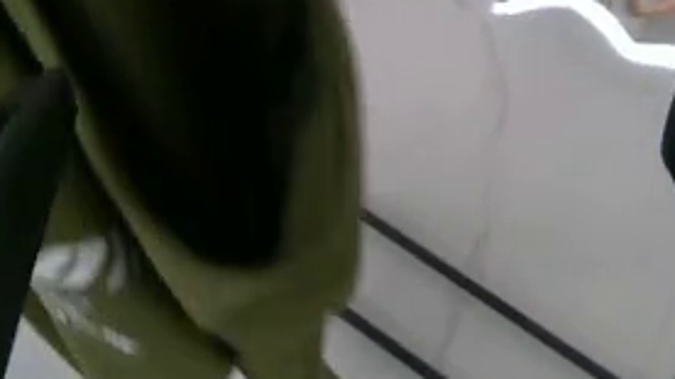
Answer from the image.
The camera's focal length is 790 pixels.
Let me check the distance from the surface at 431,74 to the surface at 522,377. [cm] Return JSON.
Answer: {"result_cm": 51.5}
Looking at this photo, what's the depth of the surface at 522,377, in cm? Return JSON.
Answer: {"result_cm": 114.1}
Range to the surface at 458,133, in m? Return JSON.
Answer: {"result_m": 1.304}
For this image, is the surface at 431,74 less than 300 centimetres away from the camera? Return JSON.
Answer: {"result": true}
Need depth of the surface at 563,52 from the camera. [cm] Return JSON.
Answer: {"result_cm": 137.0}
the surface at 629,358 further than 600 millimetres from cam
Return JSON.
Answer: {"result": true}
